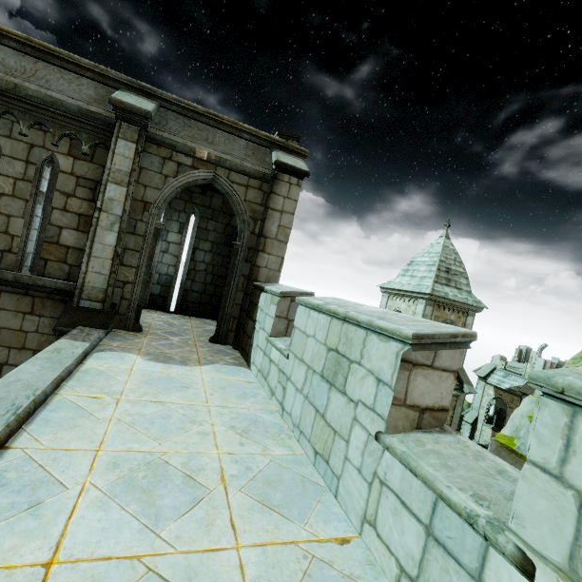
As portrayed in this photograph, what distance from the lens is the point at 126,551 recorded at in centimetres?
185

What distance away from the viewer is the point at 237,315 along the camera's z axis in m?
7.55

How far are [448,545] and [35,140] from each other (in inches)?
339

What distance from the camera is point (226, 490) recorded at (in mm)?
2565

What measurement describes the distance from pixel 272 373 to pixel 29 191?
612 centimetres

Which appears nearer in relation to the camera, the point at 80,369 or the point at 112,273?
the point at 80,369

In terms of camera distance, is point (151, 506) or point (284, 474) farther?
point (284, 474)

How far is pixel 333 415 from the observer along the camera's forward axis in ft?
10.1

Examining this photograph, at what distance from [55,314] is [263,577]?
670 centimetres

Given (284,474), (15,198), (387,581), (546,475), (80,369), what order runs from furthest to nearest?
(15,198) → (80,369) → (284,474) → (387,581) → (546,475)

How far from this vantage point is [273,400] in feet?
15.1

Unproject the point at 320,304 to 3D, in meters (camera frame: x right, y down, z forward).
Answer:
(0.37, 0.17, 3.78)

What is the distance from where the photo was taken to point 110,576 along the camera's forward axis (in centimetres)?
169

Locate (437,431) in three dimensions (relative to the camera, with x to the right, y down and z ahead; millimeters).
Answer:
(1195, 1141, 2503)

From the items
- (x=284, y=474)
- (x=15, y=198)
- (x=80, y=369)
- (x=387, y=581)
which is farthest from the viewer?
(x=15, y=198)

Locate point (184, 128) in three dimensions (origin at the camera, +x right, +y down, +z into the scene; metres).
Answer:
(-2.41, -3.69, 6.86)

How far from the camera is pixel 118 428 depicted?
3.06m

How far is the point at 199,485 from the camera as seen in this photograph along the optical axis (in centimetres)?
254

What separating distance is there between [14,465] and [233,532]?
68.3 inches

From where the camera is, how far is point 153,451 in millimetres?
2839

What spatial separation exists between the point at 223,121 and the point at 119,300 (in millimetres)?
4683

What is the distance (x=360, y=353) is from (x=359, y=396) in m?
0.38

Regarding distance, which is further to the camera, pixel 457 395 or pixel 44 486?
pixel 457 395
